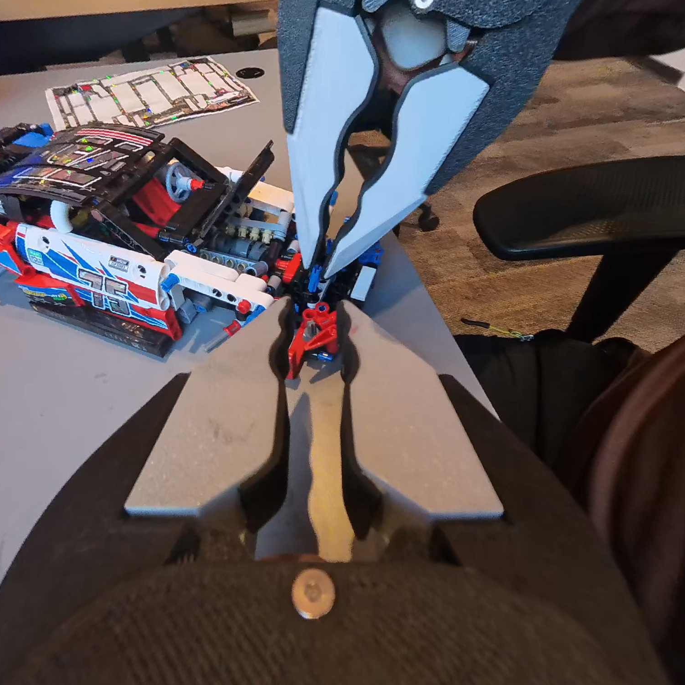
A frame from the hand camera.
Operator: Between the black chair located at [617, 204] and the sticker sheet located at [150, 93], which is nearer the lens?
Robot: The black chair.
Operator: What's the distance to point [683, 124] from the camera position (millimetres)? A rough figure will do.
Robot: 1849 millimetres.
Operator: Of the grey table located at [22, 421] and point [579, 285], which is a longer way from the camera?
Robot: Point [579, 285].
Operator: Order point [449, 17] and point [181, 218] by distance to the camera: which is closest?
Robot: Point [449, 17].
